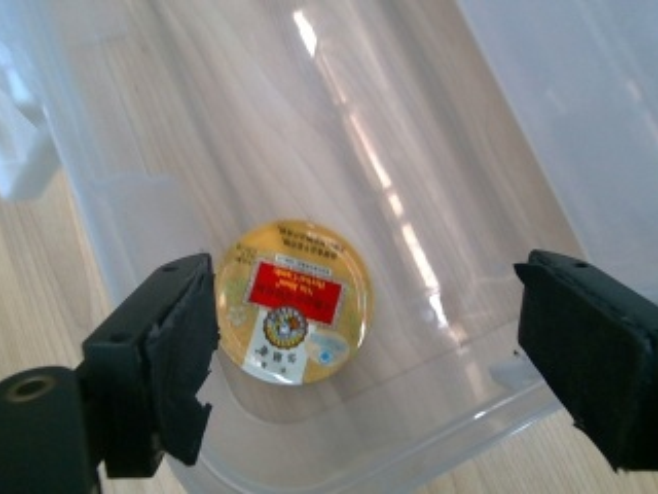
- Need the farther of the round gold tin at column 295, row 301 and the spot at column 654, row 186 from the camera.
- the spot at column 654, row 186
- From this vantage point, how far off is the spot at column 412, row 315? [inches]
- 8.7 inches
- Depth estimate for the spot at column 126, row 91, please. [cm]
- 22.5 centimeters
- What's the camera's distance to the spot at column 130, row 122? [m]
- 0.222 meters
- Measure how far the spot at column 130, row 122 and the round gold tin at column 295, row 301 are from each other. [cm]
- 12.4 centimeters
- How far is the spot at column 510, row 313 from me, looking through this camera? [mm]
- 229 millimeters
